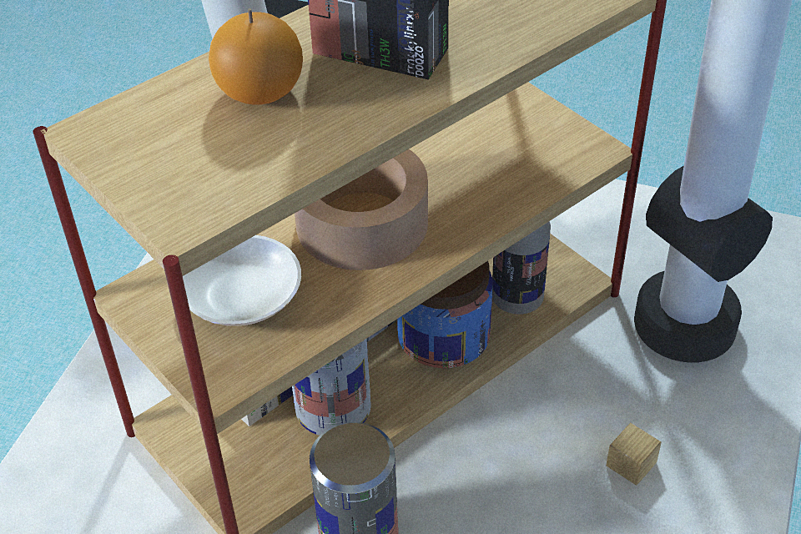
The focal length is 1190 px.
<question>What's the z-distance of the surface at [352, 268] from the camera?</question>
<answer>957 millimeters</answer>
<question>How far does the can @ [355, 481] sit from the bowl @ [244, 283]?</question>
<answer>181 millimeters</answer>
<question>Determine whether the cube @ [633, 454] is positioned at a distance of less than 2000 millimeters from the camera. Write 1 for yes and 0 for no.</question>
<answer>1</answer>
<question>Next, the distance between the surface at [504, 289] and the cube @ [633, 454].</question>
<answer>207 millimeters</answer>
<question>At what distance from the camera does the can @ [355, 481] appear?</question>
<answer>892 millimeters</answer>
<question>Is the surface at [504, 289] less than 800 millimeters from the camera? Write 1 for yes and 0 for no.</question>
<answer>0</answer>
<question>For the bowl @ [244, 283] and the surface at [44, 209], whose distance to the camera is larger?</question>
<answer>the surface at [44, 209]</answer>
